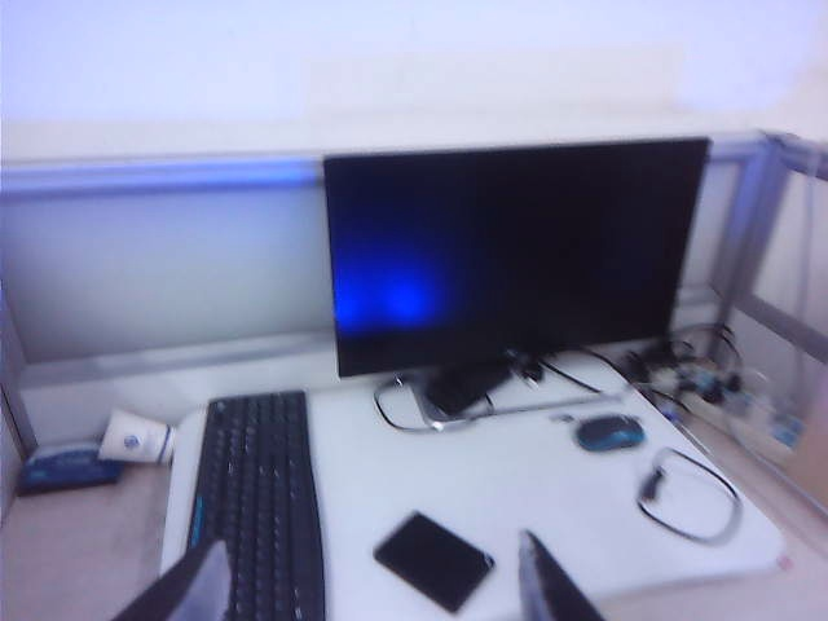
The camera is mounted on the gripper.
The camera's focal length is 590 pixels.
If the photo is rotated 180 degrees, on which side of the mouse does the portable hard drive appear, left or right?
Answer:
right
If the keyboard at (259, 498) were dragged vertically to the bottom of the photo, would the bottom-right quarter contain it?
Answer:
no
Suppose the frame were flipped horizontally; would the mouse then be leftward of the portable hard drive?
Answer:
yes
